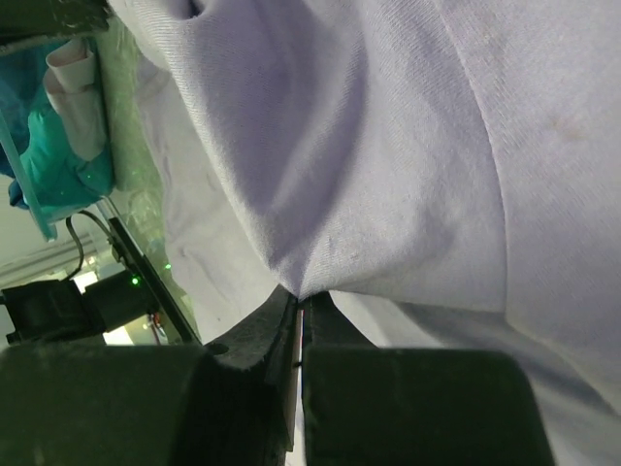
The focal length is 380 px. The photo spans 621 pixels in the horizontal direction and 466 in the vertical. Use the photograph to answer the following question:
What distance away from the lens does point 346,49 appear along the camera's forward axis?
0.344ft

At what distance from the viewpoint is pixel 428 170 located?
9.9 centimetres

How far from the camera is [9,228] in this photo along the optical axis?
641 mm

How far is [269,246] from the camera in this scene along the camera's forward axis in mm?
117

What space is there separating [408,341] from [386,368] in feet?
0.415

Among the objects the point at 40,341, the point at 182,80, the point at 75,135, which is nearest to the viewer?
the point at 182,80

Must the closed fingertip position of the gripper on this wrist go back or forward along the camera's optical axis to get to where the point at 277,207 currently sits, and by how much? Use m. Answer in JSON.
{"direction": "back", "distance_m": 0.033}

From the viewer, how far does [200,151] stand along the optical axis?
0.229m

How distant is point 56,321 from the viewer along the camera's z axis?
39.4 cm

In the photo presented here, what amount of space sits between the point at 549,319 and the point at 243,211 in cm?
8.9

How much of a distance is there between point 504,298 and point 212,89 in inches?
3.88

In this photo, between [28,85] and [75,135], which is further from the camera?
[75,135]

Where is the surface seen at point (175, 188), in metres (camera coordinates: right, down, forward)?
(-0.108, -0.032, 0.286)

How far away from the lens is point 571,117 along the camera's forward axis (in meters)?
0.080

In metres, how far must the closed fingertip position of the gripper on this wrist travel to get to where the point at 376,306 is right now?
0.033

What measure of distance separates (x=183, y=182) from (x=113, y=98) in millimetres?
130

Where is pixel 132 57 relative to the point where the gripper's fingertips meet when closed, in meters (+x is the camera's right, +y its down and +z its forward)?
(-0.122, -0.137, 0.109)

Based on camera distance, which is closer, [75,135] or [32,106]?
[32,106]

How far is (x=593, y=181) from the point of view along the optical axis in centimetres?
8.1

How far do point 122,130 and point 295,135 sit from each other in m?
0.287

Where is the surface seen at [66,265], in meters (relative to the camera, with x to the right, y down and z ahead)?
(-0.468, 0.064, 0.702)

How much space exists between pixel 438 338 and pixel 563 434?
45 mm

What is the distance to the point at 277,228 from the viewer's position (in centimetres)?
11.6

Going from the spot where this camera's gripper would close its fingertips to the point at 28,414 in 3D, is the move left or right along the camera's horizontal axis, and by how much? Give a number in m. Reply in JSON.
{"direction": "left", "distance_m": 0.018}

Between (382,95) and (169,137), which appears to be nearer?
(382,95)

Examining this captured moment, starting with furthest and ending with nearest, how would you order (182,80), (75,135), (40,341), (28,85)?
1. (40,341)
2. (75,135)
3. (28,85)
4. (182,80)

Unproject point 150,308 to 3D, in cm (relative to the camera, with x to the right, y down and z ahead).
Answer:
(-20.7, 9.5, 47.0)
